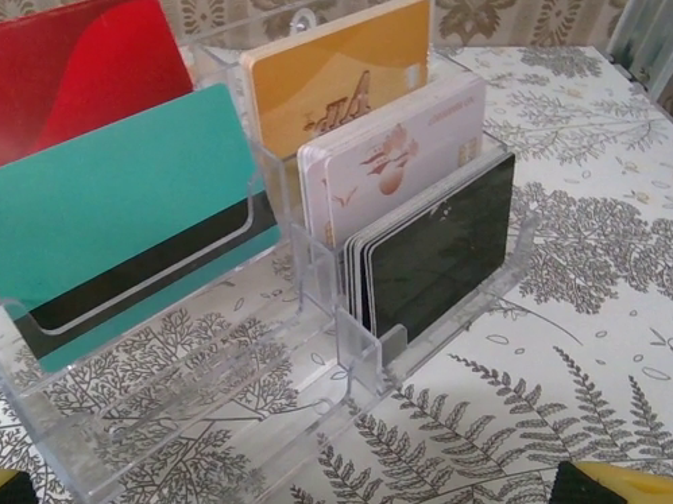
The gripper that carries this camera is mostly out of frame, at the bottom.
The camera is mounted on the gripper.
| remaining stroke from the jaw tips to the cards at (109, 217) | 0.070 m |
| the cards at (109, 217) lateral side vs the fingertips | Left |
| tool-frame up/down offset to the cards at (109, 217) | Up by 0.029 m |
